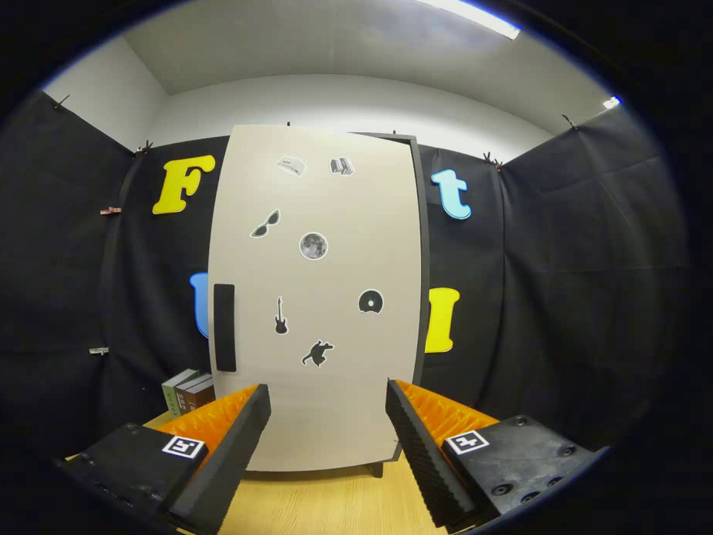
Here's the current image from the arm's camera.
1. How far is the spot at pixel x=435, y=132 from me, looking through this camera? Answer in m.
around 1.149 metres
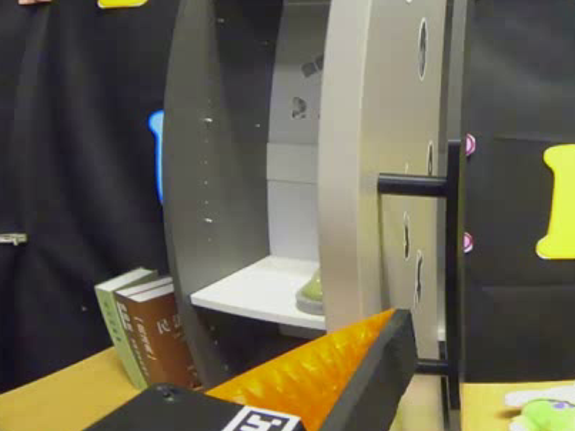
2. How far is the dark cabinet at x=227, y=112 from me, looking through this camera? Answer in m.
around 0.762 metres
